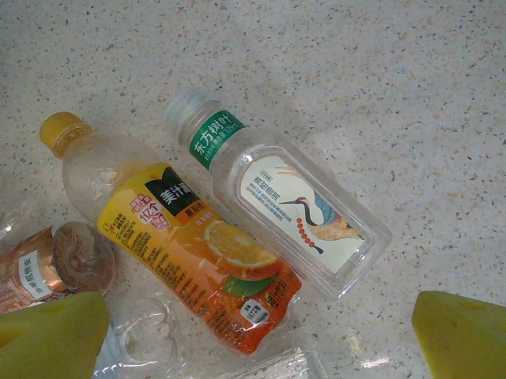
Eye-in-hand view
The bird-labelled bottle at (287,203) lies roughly 3.6 inches from the fingertips.
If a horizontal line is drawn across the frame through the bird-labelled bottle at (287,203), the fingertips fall below it.
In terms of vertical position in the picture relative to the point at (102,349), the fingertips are further up.
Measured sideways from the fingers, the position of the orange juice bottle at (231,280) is 0.6 inches left.
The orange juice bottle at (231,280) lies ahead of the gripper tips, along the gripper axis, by 2.6 inches.
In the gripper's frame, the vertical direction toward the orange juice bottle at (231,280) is down.
